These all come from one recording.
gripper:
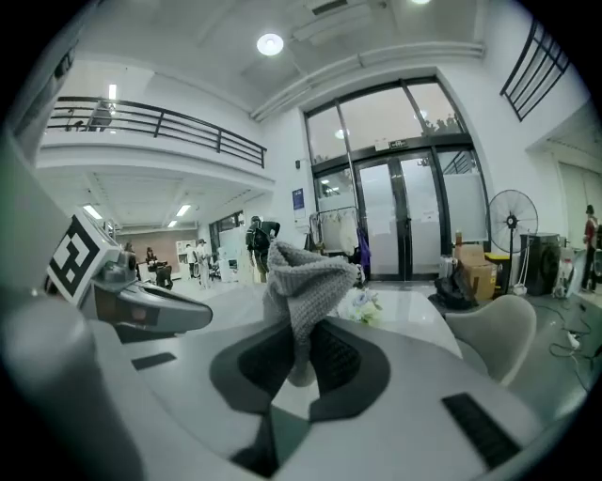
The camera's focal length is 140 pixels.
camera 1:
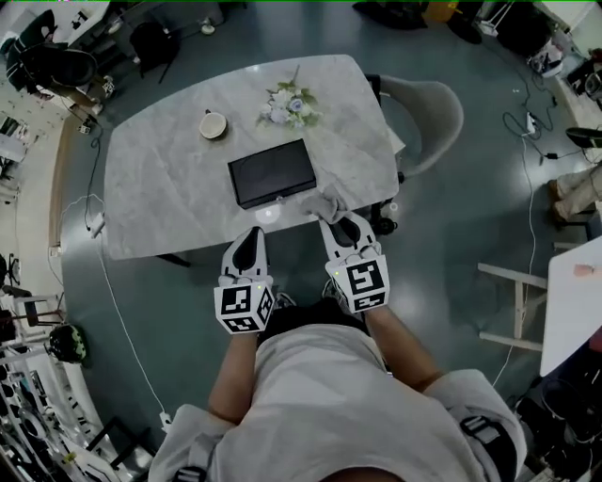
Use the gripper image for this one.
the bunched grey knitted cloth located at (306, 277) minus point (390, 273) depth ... -2.48 m
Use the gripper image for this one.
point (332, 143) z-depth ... 2.83 m
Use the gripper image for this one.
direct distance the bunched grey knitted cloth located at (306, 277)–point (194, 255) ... 5.35 m
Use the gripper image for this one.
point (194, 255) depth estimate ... 4.00 m
